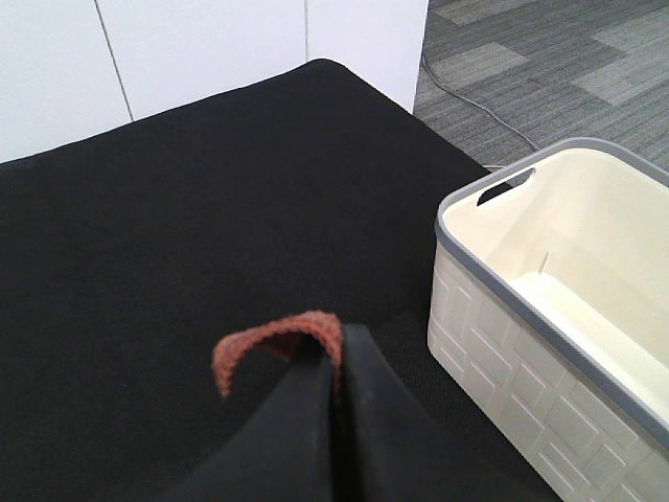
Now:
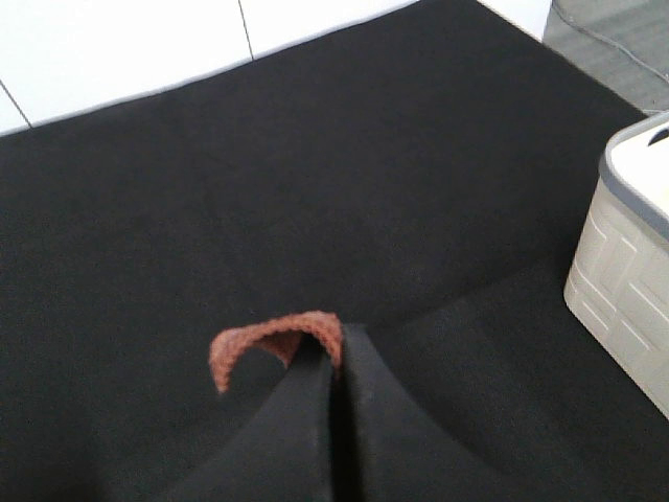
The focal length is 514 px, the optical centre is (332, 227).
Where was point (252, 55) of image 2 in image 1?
[131, 116]
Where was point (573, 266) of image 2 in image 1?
[430, 314]
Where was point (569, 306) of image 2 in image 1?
[431, 352]
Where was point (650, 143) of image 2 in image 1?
[479, 204]
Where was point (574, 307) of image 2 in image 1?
[435, 353]
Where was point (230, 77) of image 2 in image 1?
[108, 142]
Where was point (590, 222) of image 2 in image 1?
[435, 274]
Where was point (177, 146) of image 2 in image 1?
[47, 213]
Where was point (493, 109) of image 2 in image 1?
[364, 170]
